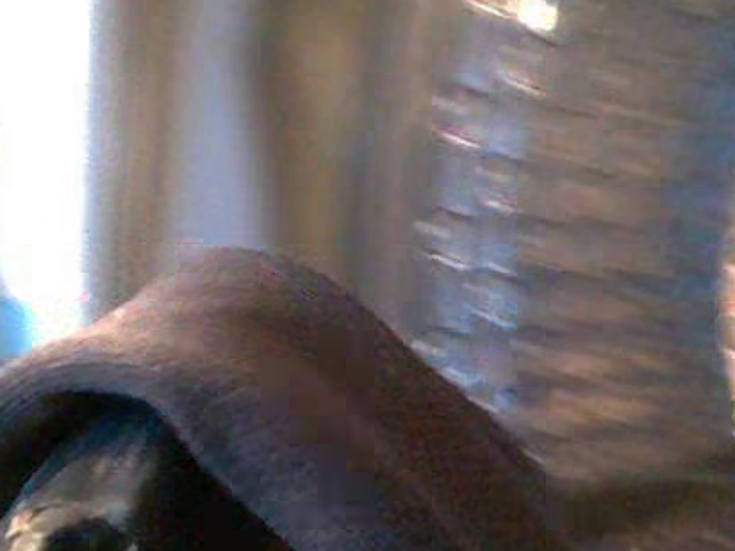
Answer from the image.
- What's the distance to the surface at 320,434 from the camera position (millimeters)?
= 65
- What's the distance to the surface at 179,398 from the camera position (millimeters)?
= 63
- What's the distance to the surface at 4,441 from the camera position (millimeters)?
= 70
- What's the distance to the surface at 207,312 from the camera position (millimeters)?
= 75
